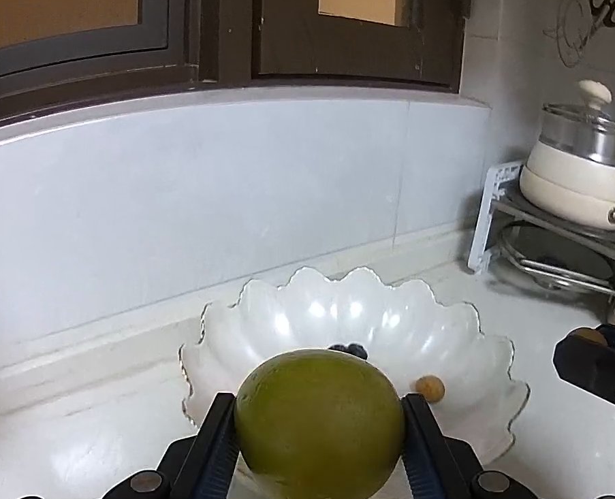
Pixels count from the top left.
Measure the point at x=263, y=62 to the point at x=47, y=261, straight line. Use millimeters. Reply in plain English.
Answer:
292 mm
From the camera's point of view, is the point at x=537, y=460 or the point at x=263, y=62 farther away? Reply in plain English.
Answer:
Probably the point at x=263, y=62.
When you look at this picture and think about how far things are from the camera, which would you say is nearer, the point at x=47, y=261 or the point at x=147, y=250? Reply in plain English.
Answer:
the point at x=47, y=261
Please tell me whether the point at x=265, y=110 or the point at x=381, y=151 is farther from the camera. Reply in plain English.
Answer:
I think the point at x=381, y=151.
Estimate how far from the lens the point at x=605, y=234 is. Use millimeters. Reply in plain English.
Answer:
428 mm or so.
How far is the point at x=147, y=250 from the point at x=381, y=151, in millimeters? Reply in plain English.
Answer:
Roughly 282 mm in a straight line.
How far are the point at x=265, y=110 and the point at x=537, y=460 from each other, in millimeters? Reply in plain English.
Answer:
About 401 mm apart.
